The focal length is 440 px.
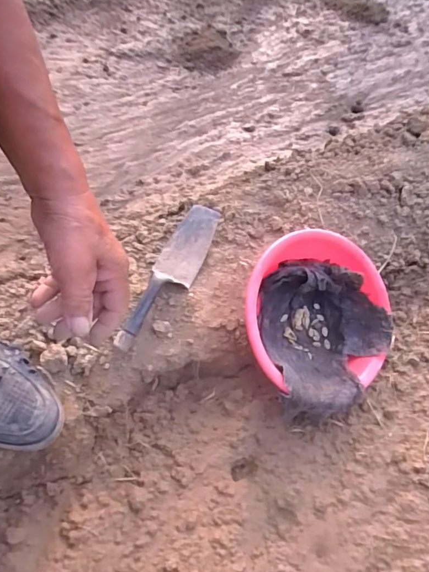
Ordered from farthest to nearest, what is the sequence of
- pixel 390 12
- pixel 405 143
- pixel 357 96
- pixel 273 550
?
pixel 390 12, pixel 357 96, pixel 405 143, pixel 273 550

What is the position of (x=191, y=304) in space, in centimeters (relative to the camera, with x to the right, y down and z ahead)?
(-3.4, 2.7, 66.0)

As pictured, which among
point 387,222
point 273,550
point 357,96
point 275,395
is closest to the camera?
point 273,550

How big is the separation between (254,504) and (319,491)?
9.2 centimetres

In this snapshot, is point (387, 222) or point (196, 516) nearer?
point (196, 516)

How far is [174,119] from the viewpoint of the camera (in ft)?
3.122

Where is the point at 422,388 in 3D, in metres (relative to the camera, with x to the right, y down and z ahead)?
(0.330, 0.162, 0.691)

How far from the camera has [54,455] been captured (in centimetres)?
59.1

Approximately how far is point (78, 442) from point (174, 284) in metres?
0.255

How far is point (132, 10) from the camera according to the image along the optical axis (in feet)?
3.773

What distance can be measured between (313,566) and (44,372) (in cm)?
43.1

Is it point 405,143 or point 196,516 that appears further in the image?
point 405,143

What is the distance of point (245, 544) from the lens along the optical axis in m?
0.581

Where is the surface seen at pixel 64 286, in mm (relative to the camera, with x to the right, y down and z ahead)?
(-133, 0, 389)

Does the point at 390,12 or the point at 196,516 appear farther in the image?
the point at 390,12

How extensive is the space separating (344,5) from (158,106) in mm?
780

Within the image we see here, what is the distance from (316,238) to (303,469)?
334mm

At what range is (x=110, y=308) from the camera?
43.6 centimetres

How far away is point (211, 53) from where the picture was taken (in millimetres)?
1076

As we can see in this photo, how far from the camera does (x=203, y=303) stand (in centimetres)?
66.4

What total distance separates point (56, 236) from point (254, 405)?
0.417 meters

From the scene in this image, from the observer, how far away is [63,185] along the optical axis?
1.237 feet

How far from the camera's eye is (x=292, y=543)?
22.87 inches
